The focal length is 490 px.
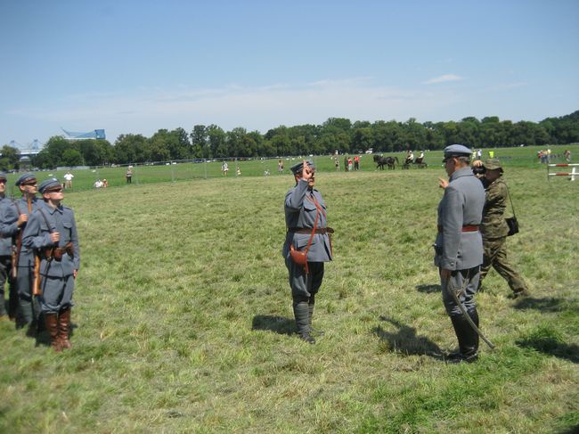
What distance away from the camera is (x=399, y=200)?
18.8 metres

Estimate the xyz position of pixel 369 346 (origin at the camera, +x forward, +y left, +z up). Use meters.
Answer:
(5.84, -0.95, -1.54)

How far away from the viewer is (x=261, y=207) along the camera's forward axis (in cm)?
1917

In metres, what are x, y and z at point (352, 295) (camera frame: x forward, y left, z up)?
(8.03, -1.03, -1.28)

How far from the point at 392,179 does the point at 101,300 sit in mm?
23172

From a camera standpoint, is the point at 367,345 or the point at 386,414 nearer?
the point at 386,414

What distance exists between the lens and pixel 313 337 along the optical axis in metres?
6.24

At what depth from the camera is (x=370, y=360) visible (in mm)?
5484

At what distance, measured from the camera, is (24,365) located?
5453 mm

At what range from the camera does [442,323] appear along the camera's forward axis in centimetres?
646

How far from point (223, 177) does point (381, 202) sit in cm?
2463

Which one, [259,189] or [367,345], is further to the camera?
[259,189]

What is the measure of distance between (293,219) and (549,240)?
734 centimetres

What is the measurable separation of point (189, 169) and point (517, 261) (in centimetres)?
4524

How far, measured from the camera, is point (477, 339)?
5203 millimetres

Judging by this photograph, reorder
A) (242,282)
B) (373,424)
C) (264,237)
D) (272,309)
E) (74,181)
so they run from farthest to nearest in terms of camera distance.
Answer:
(74,181) → (264,237) → (242,282) → (272,309) → (373,424)

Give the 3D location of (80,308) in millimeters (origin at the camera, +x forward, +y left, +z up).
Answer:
(7914, 3374, -1482)

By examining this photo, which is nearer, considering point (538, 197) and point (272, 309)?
point (272, 309)

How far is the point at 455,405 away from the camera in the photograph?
170 inches

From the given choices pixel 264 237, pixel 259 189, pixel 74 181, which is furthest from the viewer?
pixel 74 181

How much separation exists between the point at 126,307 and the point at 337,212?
9998 millimetres

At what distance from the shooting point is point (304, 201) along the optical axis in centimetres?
614

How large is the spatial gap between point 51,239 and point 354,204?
1373 centimetres
